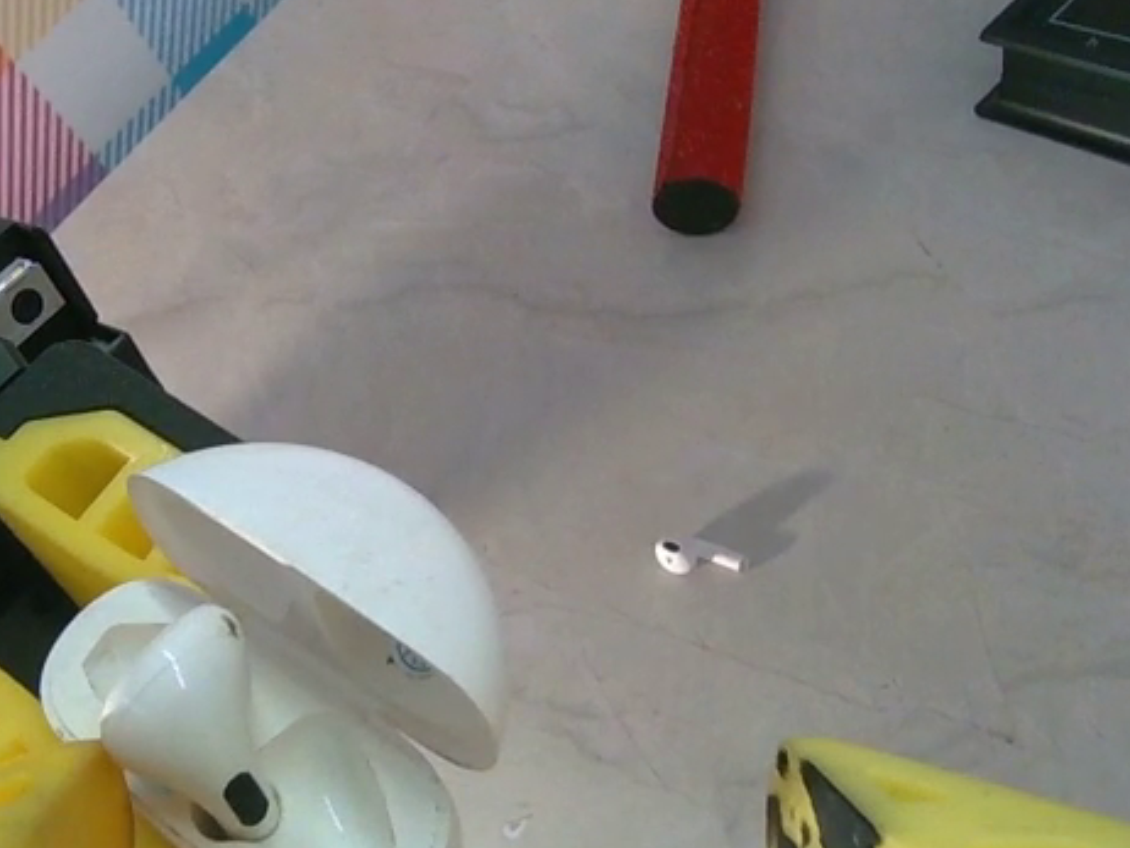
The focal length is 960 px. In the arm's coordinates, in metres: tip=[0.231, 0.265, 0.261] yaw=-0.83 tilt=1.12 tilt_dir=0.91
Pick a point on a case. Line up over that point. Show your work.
Case: pixel (287, 780)
Spot straight below the gripper: (449, 790)
Offset right in the image ≈ -0.014 m
Offset up in the image ≈ 0.001 m
Image right, in the arm's axes = (cos(yaw), sin(yaw)) = (cos(-0.83), sin(-0.83)) = (0.675, -0.738)
Image up, in the arm's axes = (-sin(yaw), cos(yaw)) = (0.738, 0.675)
Move = offset right × image right + offset up × image up = -0.014 × (0.675, -0.738) + 0.001 × (0.738, 0.675) = (-0.009, 0.011) m
Goal = tip + move = (0.231, 0.265) + (-0.009, 0.011) = (0.222, 0.276) m
Distance to move = √((-0.009)² + 0.011²) = 0.014 m
Already lined up (within 0.02 m)? 0.014 < 0.02, so yes
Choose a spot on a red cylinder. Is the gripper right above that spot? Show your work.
Red cylinder: pixel (715, 59)
Spot straight below the gripper: (449, 790)
Offset right in the image ≈ 0.066 m
Offset up in the image ≈ 0.382 m
Image right, in the arm's axes = (cos(yaw), sin(yaw)) = (cos(-0.83), sin(-0.83)) = (0.675, -0.738)
Image up, in the arm's axes = (-sin(yaw), cos(yaw)) = (0.738, 0.675)
Move = offset right × image right + offset up × image up = 0.066 × (0.675, -0.738) + 0.382 × (0.738, 0.675) = (0.326, 0.209) m
Goal = tip + move = (0.231, 0.265) + (0.326, 0.209) = (0.557, 0.474) m
Distance to move = √(0.326² + 0.209²) = 0.387 m
Lined up (within 0.02 m)? 0.387 ≥ 0.02, so no
